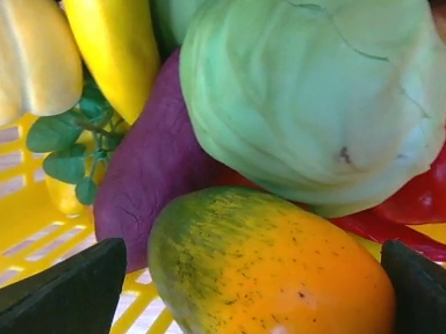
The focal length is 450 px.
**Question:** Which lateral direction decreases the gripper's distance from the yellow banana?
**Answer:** left

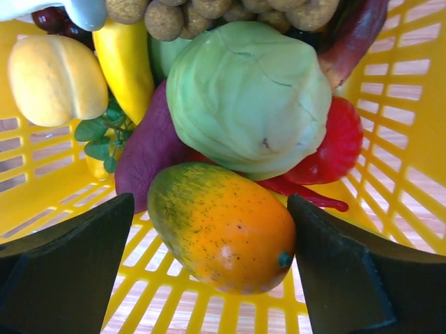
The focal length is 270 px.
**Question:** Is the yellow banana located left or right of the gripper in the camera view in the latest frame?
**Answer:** left

